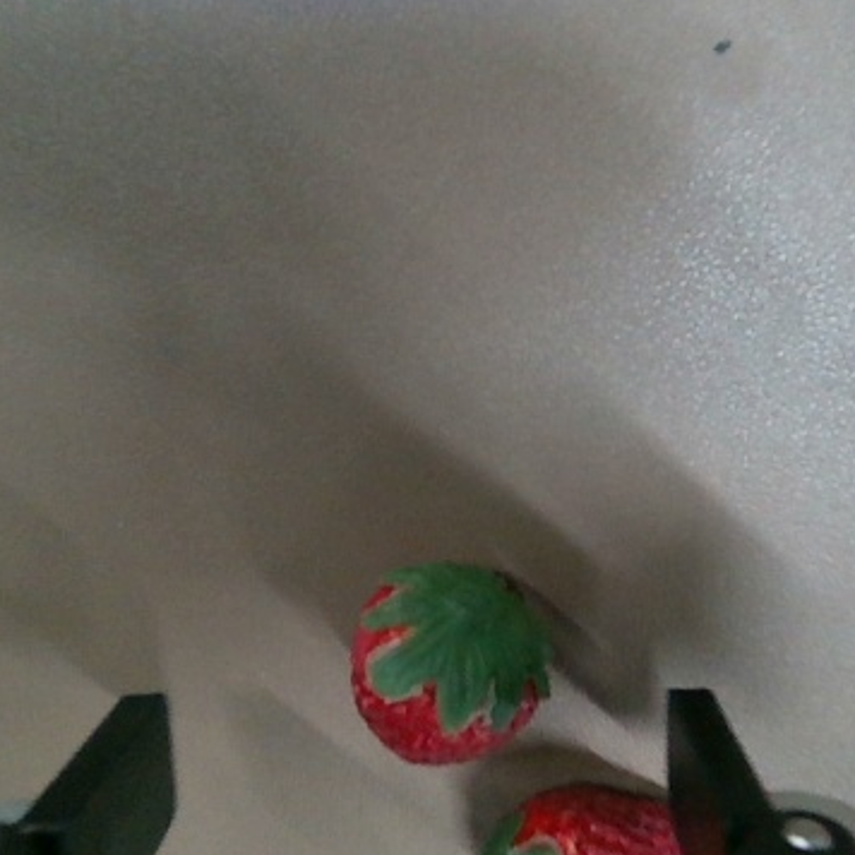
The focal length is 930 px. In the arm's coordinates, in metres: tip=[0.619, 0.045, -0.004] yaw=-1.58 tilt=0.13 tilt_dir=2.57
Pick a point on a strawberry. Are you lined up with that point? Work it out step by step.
Strawberry: pixel (447, 661)
Where the gripper would land: (420, 717)
Error right in the image ≈ 0.007 m
Error up in the image ≈ 0.022 m
Image right, in the arm's axes = (cos(yaw), sin(yaw)) = (cos(-1.58), sin(-1.58)) = (-0.009, -1.000)
Image up, in the arm's axes = (-sin(yaw), cos(yaw)) = (1.000, -0.009)
Move = error right * image right + error up * image up = 0.007 * (-0.009, -1.000) + 0.022 * (1.000, -0.009) = (0.022, -0.007) m
Goal = tip + move = (0.619, 0.045) + (0.022, -0.007) = (0.641, 0.038) m
Distance to move = sqrt(0.022^2 + (-0.007)^2) = 0.023 m
Lined up (within 0.02 m)? 0.023 >= 0.02, so no
